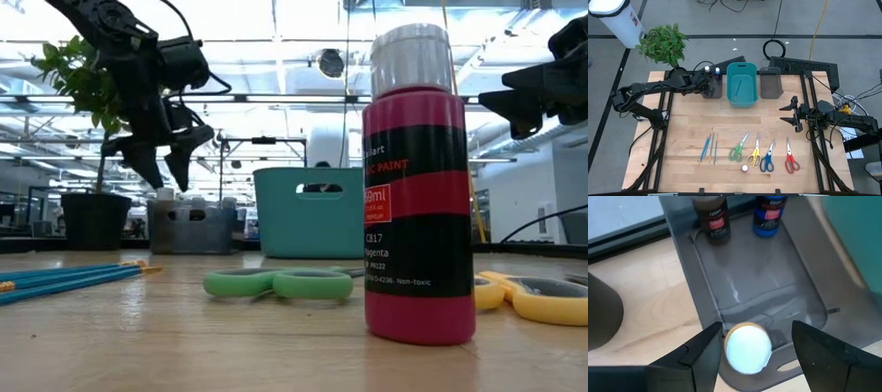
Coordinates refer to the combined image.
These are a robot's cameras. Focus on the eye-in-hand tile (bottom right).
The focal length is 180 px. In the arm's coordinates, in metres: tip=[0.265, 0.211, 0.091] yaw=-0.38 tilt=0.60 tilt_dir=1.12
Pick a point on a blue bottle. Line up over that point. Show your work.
Blue bottle: pixel (770, 215)
Where the gripper would land: (744, 333)
Error right in the image ≈ 0.026 m
Error up in the image ≈ 0.124 m
Image right, in the arm's axes = (cos(yaw), sin(yaw)) = (cos(-0.38), sin(-0.38)) = (0.929, -0.371)
Image up, in the arm's axes = (-sin(yaw), cos(yaw)) = (0.371, 0.929)
Move = error right · image right + error up · image up = 0.026 · (0.929, -0.371) + 0.124 · (0.371, 0.929) = (0.070, 0.106) m
Target = tip + move = (0.265, 0.211) + (0.070, 0.106) = (0.335, 0.317) m
Length of the move = √(0.070² + 0.106²) = 0.127 m
Lined up already (within 0.02 m)? 0.127 ≥ 0.02, so no
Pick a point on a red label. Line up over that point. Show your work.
Red label: pixel (717, 224)
Where the gripper would land: (744, 333)
Error right in the image ≈ -0.031 m
Error up in the image ≈ 0.115 m
Image right, in the arm's axes = (cos(yaw), sin(yaw)) = (cos(-0.38), sin(-0.38)) = (0.929, -0.371)
Image up, in the arm's axes = (-sin(yaw), cos(yaw)) = (0.371, 0.929)
Move = error right · image right + error up · image up = -0.031 · (0.929, -0.371) + 0.115 · (0.371, 0.929) = (0.014, 0.118) m
Target = tip + move = (0.265, 0.211) + (0.014, 0.118) = (0.279, 0.329) m
Length of the move = √(0.014² + 0.118²) = 0.119 m
Lined up already (within 0.02 m)? 0.119 ≥ 0.02, so no
